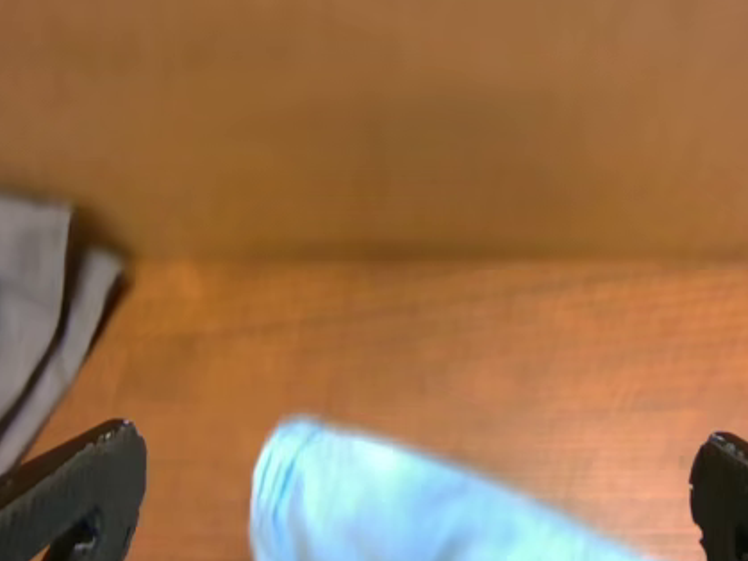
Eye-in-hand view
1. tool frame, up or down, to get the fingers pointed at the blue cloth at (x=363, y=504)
down
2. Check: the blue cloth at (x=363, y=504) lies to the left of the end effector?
yes
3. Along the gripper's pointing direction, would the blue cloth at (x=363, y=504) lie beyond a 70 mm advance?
yes
